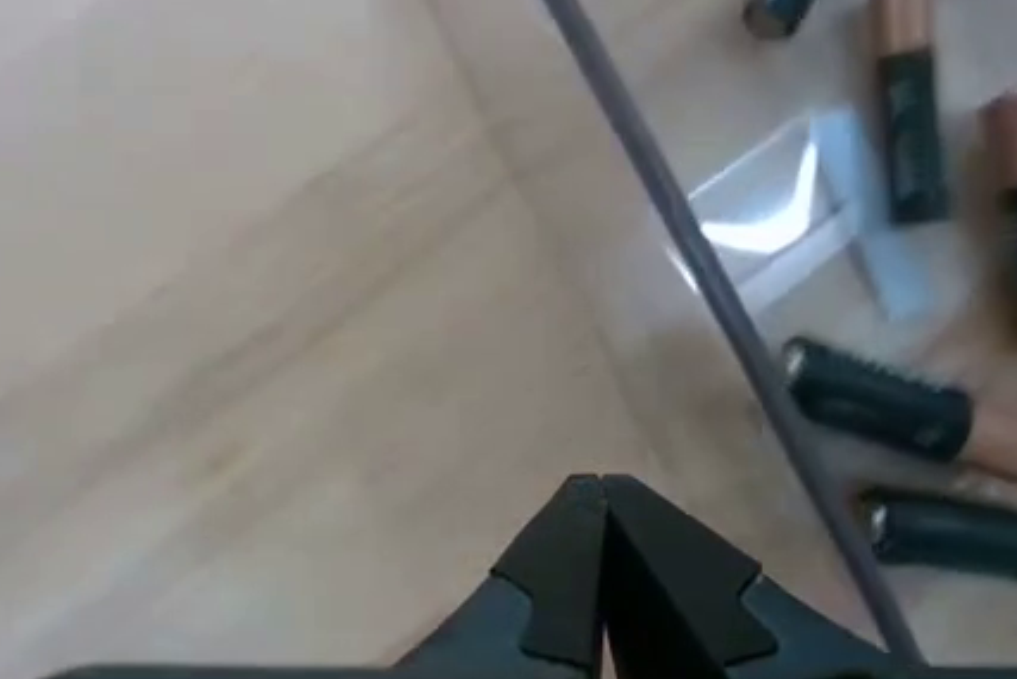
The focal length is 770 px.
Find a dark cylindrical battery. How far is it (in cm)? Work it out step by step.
Location: (939, 530)
Opposite edges: (994, 576), (1004, 505)
Apparent size = √((1004 − 994)² + (576 − 505)²) = 72 px
True size ≈ 1.3 cm
Depth = focal length × true size / apparent size = 770 × 1.3 / 72 = 13.9 cm
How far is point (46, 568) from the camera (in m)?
0.135
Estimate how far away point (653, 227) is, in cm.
14.3
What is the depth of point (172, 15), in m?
0.134
